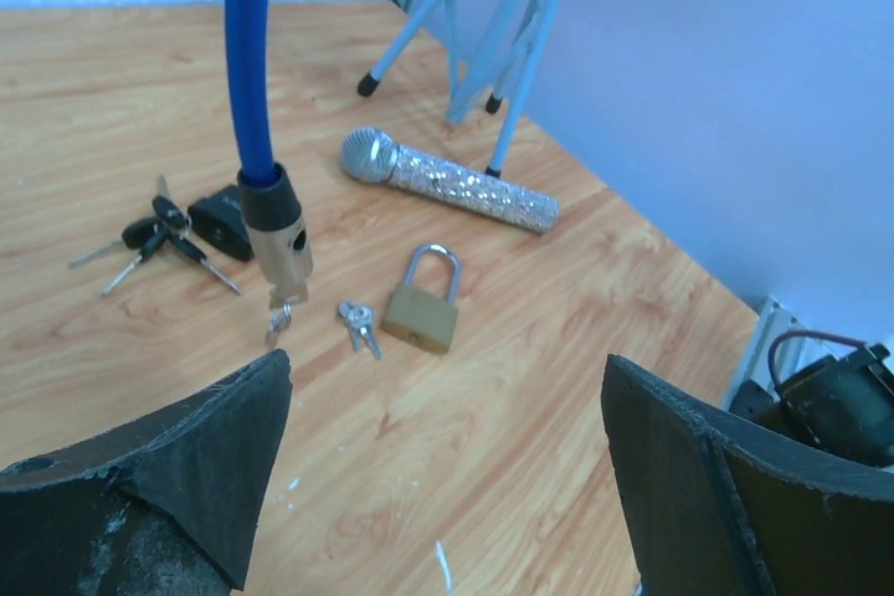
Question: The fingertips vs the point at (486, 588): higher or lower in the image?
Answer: The fingertips are higher in the image.

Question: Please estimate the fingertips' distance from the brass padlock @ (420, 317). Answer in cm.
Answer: Estimated at 27.9 cm.

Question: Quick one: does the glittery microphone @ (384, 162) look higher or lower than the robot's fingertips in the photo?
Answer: In the photo, the glittery microphone @ (384, 162) appears higher than the robot's fingertips.

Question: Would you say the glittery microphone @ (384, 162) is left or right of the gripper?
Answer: That's left.

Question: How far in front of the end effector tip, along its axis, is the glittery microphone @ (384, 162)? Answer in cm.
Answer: Approx. 33.5 cm.

